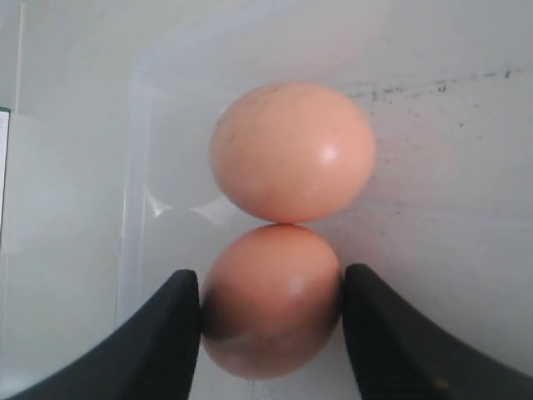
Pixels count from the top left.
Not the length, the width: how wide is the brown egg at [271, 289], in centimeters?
Roughly 3.7 centimeters.
